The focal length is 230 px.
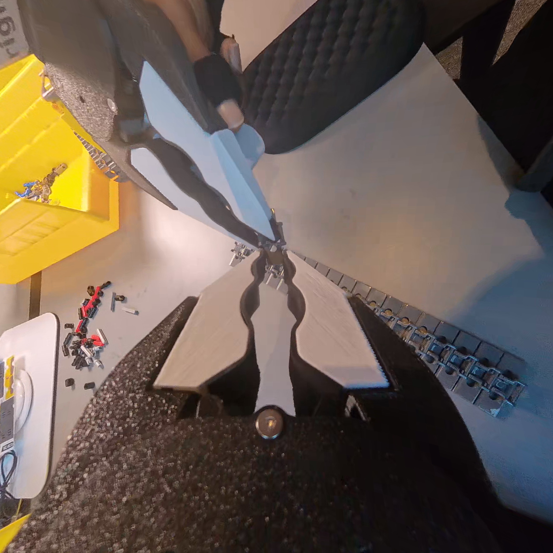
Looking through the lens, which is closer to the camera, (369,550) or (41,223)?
(369,550)

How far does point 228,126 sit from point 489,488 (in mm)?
159

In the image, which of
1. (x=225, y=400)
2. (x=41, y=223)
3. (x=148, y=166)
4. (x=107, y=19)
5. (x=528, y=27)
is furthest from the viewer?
(x=41, y=223)

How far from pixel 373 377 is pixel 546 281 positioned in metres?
0.164

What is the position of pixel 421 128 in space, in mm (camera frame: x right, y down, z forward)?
(120, -122, 192)

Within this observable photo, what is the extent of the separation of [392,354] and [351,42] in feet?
0.909

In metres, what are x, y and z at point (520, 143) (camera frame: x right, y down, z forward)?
(0.171, -0.094, 0.163)

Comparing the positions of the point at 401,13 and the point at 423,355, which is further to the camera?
the point at 401,13

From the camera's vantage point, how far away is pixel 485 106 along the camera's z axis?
18.4 cm

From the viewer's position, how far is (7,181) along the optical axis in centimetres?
42.0

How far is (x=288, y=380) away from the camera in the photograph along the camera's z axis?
19.5 centimetres

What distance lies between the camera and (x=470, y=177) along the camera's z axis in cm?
17.2

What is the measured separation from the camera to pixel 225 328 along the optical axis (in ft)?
0.267

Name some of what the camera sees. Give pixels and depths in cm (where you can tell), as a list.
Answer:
- grey table [419,224]: 17.9 cm
- yellow plastic bin [45,185]: 41.5 cm
- small grey plastic track link [274,270]

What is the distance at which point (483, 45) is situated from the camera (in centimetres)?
30.9

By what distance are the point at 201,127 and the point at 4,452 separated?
476 mm

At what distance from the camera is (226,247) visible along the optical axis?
24.7 centimetres

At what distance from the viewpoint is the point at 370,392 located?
6.3 cm
